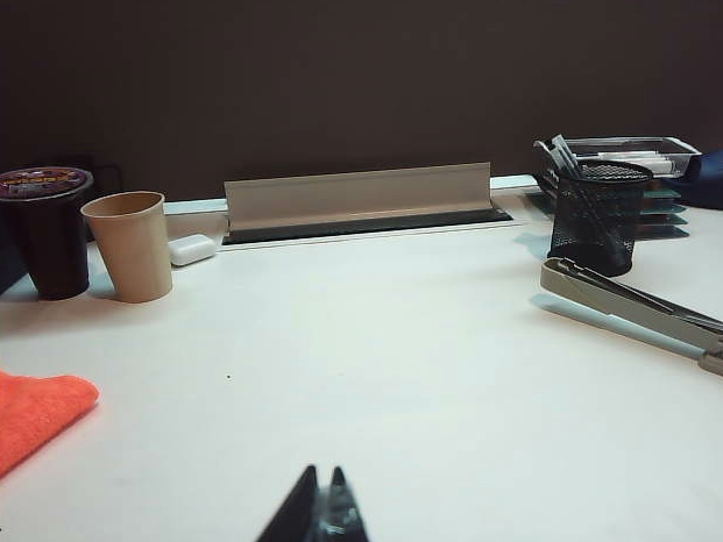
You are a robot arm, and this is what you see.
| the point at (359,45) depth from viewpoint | 68.9 centimetres. |
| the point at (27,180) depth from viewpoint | 51.7 centimetres. |
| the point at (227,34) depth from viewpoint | 66.5 centimetres. |
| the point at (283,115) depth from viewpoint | 71.8 centimetres. |
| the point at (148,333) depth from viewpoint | 47.7 centimetres. |
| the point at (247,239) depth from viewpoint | 67.4 centimetres. |
